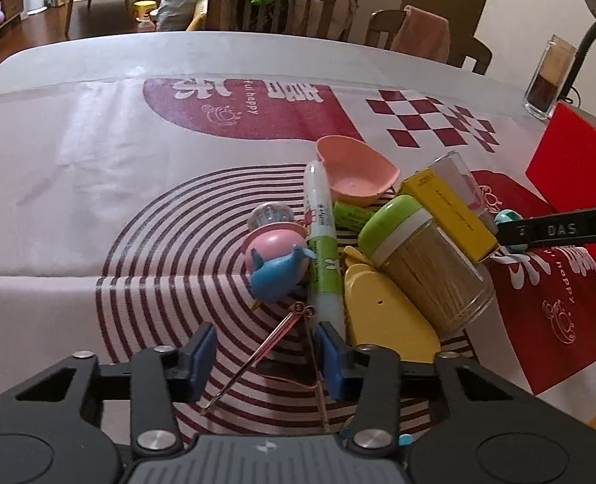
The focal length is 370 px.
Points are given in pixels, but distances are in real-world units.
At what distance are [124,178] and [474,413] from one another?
0.26 metres

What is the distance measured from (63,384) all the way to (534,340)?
0.902 ft

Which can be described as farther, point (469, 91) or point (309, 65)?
point (469, 91)

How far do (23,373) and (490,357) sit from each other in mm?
269

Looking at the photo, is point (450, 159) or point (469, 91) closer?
point (450, 159)

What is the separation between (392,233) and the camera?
0.20m

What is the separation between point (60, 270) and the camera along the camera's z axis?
0.601 ft

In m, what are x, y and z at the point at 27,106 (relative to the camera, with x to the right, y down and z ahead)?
(-0.285, -0.148, 0.297)

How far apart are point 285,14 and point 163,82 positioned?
147.9 cm

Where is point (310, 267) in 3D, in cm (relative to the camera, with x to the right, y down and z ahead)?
(0.6, 1.3, 19.7)

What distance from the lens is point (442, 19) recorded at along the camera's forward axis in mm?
916

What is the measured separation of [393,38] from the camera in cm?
96.5

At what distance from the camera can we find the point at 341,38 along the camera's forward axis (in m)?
1.86

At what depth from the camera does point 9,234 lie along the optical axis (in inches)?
7.49

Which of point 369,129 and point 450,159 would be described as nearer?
point 450,159

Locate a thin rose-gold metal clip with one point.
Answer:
[270, 343]

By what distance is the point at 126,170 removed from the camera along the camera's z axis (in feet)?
0.83

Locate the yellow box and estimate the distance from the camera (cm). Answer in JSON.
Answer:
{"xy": [449, 210], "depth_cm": 22.1}

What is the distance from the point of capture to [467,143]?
1.240 feet
